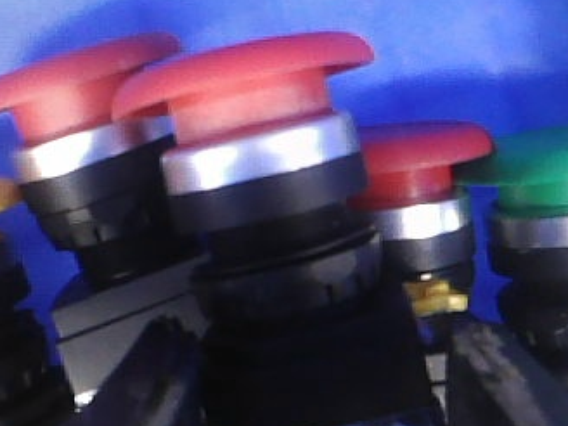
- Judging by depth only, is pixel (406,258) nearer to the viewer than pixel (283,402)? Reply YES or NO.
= NO
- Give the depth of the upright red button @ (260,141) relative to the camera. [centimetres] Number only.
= 11.0
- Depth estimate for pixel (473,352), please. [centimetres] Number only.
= 10.2
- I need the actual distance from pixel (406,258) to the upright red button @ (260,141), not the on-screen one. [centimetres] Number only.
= 4.1
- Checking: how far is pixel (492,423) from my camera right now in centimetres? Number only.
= 9.3
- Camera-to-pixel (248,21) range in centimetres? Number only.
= 16.0
